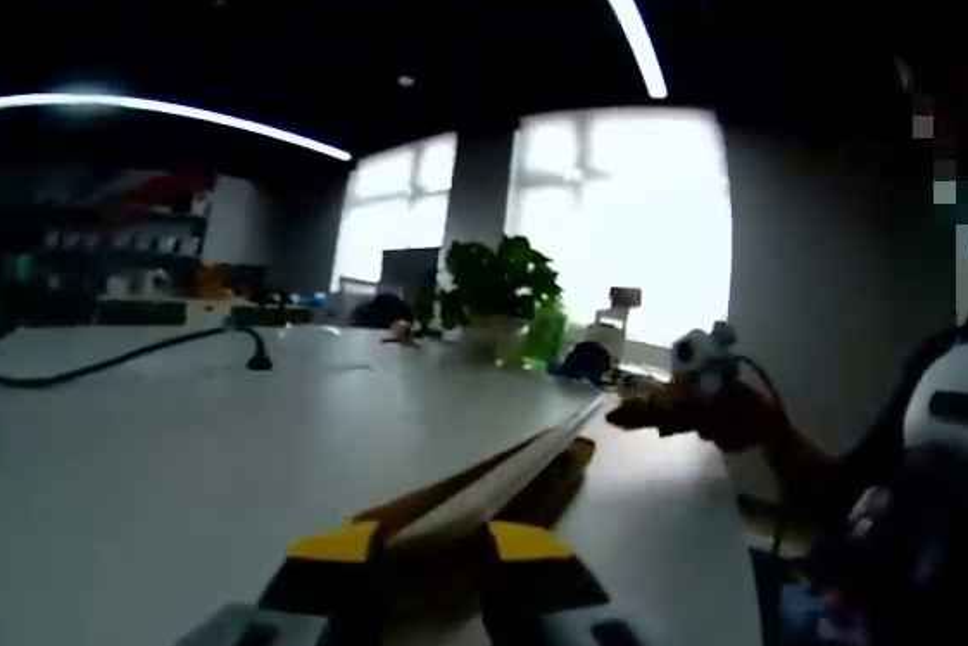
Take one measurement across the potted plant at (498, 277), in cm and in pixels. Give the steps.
Real span ≈ 33.4 cm
Edges: (446, 328), (531, 246)
Span in pixels = sqrt((531 - 446)^2 + (328 - 246)^2) = 118 px
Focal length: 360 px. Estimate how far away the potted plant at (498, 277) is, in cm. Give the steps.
Depth = focal length * real span / span in pixels = 360 * 33.4 / 118 = 101.9 cm
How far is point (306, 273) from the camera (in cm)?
460.2
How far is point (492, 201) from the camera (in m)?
2.79
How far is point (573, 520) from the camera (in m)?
0.21
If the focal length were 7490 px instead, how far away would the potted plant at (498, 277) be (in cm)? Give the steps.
Depth = focal length * real span / span in pixels = 7490 * 33.4 / 118 = 2120.1 cm
